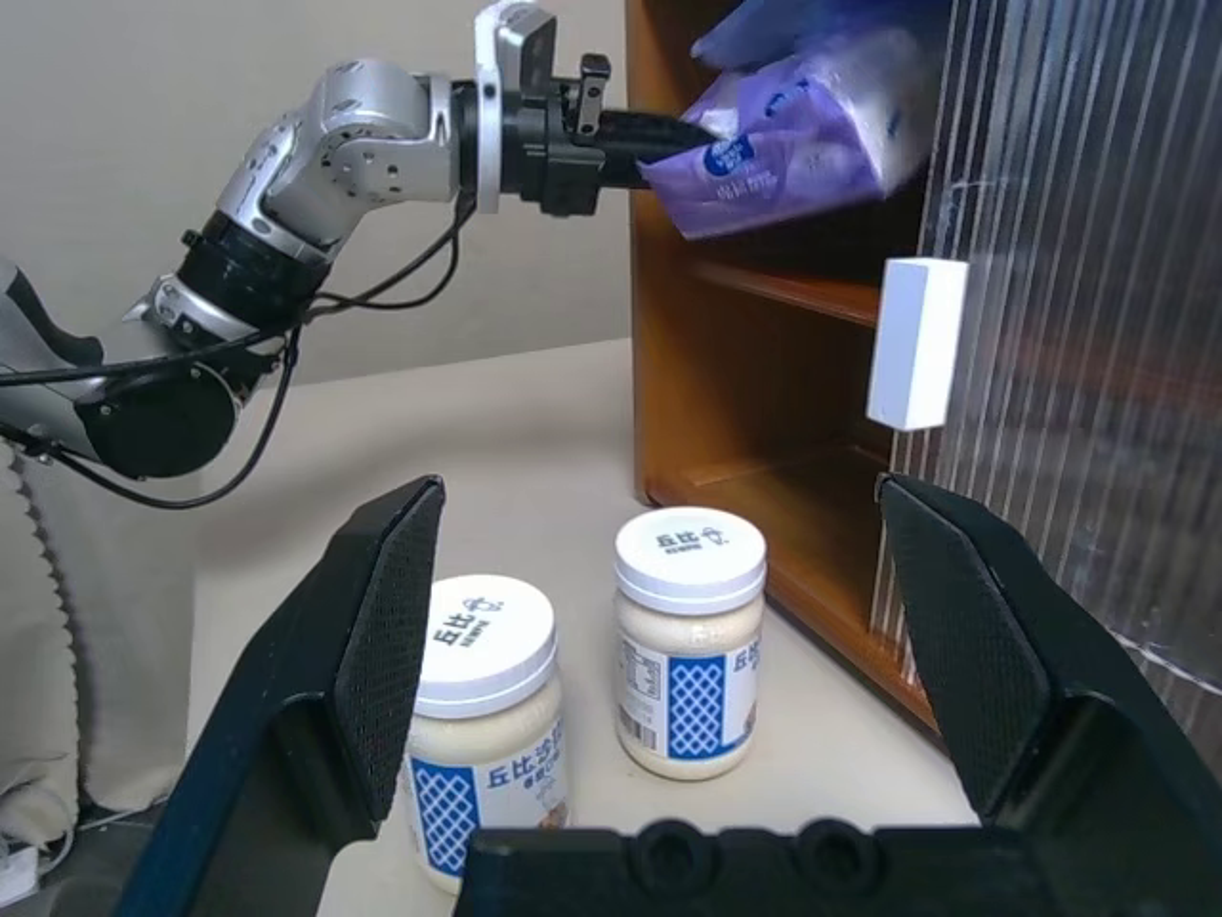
breadth of the bottle at <690, 562>:
5 cm
the bottle at <690, 562> longest dimension:
10 cm
